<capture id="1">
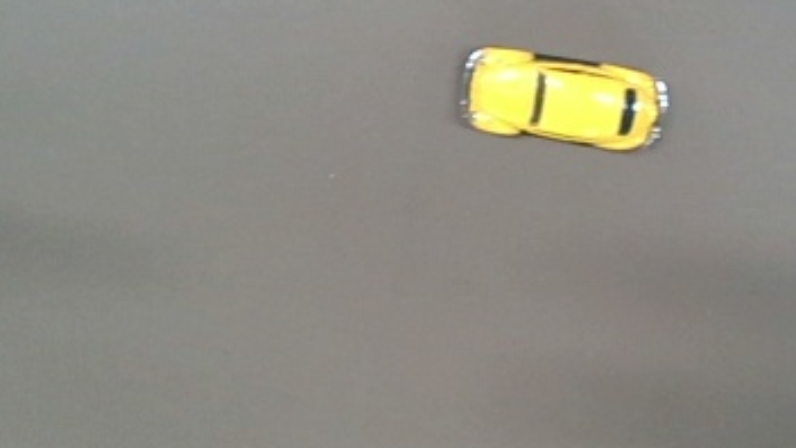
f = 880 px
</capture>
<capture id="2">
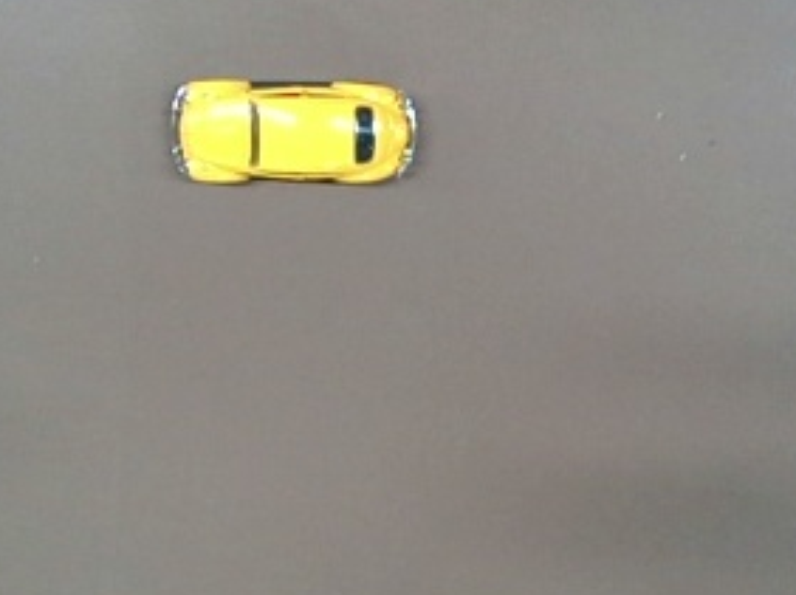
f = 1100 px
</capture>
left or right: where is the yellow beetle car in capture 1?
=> right
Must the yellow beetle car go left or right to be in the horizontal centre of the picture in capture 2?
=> right
